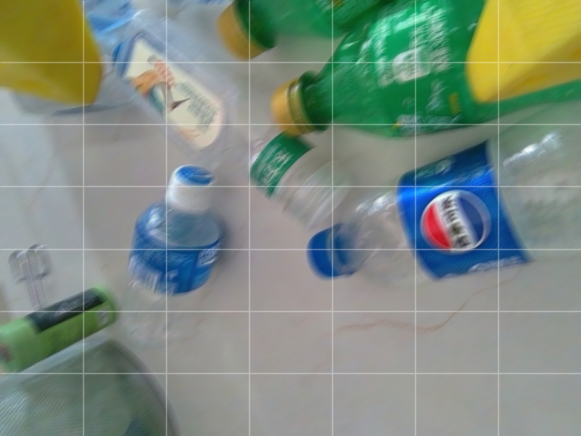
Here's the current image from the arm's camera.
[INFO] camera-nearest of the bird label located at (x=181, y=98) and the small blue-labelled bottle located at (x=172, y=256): bird label
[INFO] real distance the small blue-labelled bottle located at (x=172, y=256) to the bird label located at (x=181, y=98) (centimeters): 10.9
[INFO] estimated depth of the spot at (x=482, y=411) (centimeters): 22.5
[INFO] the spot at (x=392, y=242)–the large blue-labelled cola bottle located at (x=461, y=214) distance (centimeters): 3.5
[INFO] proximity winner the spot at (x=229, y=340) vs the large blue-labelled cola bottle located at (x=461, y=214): large blue-labelled cola bottle located at (x=461, y=214)
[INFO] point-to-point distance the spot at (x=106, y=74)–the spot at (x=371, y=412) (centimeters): 32.5
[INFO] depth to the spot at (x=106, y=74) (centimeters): 28.0
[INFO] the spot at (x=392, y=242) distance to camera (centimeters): 17.3
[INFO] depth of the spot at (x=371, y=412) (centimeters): 27.1
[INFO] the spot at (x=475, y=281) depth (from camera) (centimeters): 20.8
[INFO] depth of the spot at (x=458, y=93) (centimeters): 14.0
